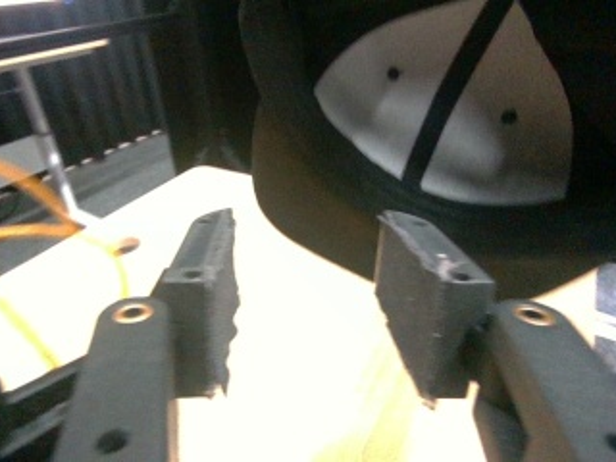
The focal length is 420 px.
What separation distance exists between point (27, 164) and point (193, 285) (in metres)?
1.924

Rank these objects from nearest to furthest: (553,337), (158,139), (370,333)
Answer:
(553,337)
(370,333)
(158,139)

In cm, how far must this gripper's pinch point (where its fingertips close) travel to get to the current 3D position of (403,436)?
25.7

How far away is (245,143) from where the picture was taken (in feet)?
5.306

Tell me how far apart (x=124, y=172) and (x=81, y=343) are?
6.553 ft

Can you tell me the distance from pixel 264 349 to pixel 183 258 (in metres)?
0.322

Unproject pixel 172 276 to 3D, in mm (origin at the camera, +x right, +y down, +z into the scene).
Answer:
(-25, 8, 73)

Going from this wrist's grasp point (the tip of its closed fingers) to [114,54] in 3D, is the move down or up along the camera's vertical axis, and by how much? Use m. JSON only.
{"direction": "up", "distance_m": 0.992}

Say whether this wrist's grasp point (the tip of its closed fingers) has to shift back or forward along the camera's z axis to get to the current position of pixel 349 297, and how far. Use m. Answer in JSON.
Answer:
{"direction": "forward", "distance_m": 0.332}

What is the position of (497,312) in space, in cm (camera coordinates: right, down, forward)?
(3.1, 1.3, 7.1)

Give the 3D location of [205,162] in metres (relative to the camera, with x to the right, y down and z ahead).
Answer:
(-0.419, -0.276, 1.660)

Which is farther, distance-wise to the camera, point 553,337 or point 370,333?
point 370,333

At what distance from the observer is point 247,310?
16.84 inches

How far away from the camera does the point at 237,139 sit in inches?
63.46

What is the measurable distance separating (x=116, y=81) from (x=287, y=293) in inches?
90.65

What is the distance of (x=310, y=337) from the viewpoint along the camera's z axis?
397mm

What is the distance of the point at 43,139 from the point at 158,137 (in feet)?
3.607

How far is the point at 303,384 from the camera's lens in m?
0.352

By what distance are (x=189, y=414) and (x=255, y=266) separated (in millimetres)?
200

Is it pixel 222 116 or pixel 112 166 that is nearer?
pixel 222 116

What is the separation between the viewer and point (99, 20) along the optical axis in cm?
208.1

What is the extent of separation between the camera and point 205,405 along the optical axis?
0.335 m

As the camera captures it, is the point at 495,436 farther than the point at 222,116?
No

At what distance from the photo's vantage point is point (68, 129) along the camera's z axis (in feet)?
6.938

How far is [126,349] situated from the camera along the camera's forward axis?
5.8 cm

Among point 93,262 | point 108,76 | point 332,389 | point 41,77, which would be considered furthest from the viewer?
point 108,76

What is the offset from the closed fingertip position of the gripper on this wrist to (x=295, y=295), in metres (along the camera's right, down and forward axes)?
(-0.014, 0.061, 0.335)
